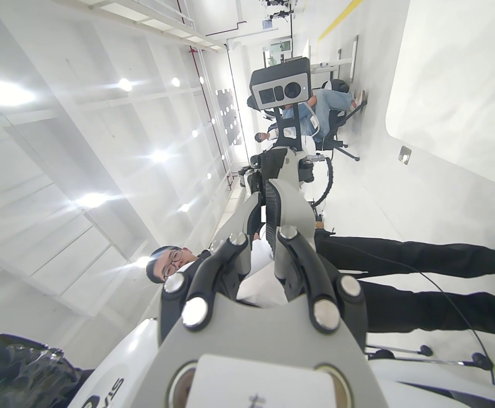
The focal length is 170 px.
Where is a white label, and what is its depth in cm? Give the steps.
Position in the image: (224, 381)
Opposite edges: (193, 381), (332, 381)
Size in the image = 332 - 193 = 139 px
Physical size ≈ 3.6 cm
Depth = focal length × physical size / size in the image = 170 × 3.6 / 139 = 4.4 cm
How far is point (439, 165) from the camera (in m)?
1.106
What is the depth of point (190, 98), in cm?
517.9
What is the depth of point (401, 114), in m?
0.402
